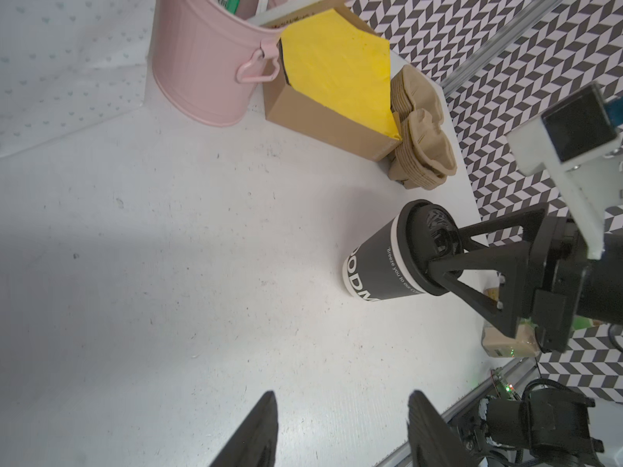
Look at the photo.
Query: Taking leftward in the camera view as positive, is the sideways position of the small pink bucket-shaped cup seen at column 214, row 52 minus that of the gripper negative or positive?
Result: positive
Query: Which direction, left or right, would you tug the small pink bucket-shaped cup seen at column 214, row 52 to get it farther from the middle of the image?
Result: left
